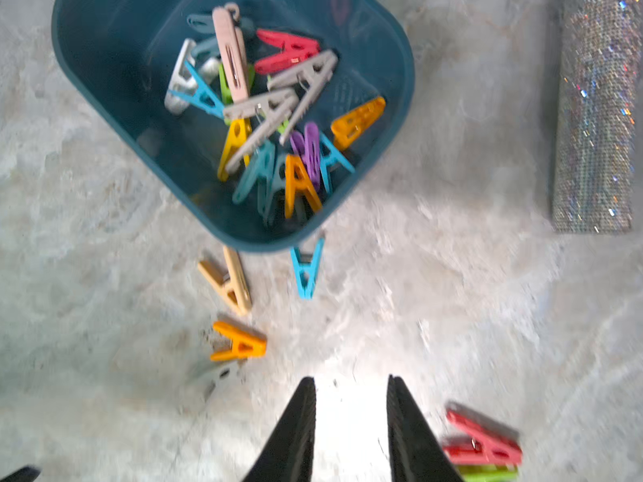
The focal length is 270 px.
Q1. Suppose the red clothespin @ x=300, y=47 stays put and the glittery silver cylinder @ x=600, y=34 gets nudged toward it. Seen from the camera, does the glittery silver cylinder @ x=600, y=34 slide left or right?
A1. left

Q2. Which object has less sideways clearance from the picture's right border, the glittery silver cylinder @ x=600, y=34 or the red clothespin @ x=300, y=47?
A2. the glittery silver cylinder

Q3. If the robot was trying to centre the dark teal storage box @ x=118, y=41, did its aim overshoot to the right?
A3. yes

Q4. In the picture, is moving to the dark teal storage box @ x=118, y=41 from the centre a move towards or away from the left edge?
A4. towards

